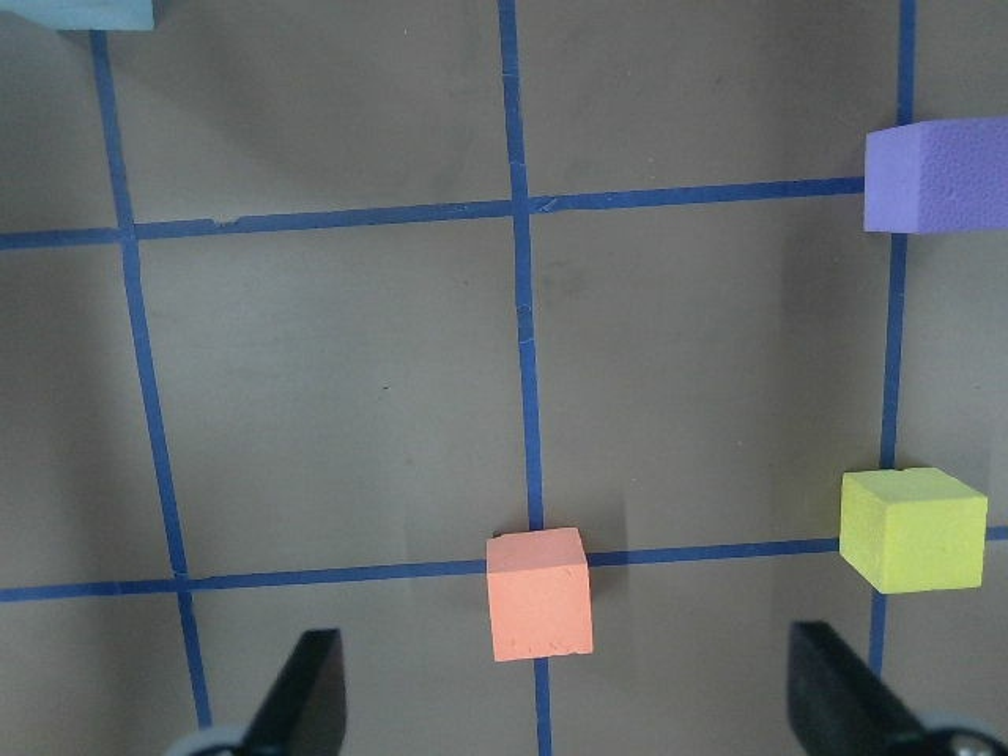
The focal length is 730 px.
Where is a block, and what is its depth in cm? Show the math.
Pixel: (911, 523)
Edge pixels: (913, 468), (913, 591)
Apparent size = 591 - 468 = 123 px
True size ≈ 7.9 cm
Distance from the camera = focal length × true size / apparent size = 730 × 7.9 / 123 = 46.9 cm
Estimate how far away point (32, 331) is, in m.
0.460
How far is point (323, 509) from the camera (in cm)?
48.5
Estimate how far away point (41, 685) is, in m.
0.511
